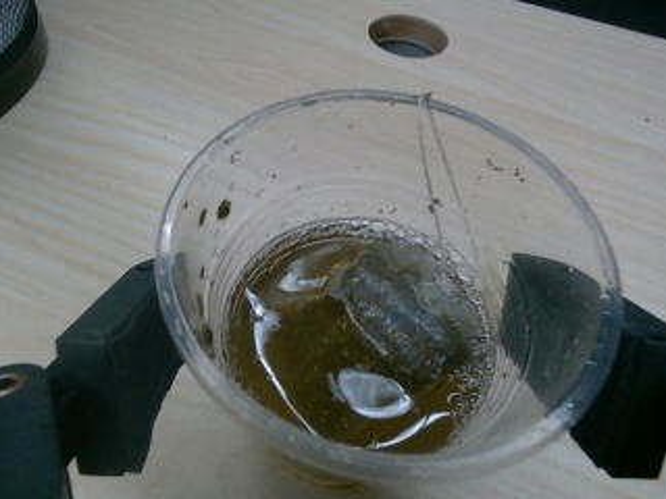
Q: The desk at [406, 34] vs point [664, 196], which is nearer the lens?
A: Point [664, 196] is in front.
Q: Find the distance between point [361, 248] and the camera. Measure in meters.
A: Roughly 0.113 m.
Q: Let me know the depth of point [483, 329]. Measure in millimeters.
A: Depth: 103 mm.
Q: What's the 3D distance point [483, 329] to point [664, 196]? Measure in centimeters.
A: They're about 17.9 cm apart.
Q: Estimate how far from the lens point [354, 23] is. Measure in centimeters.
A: Estimated at 28.7 cm.
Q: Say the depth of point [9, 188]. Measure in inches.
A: Somewhere near 7.3 in.
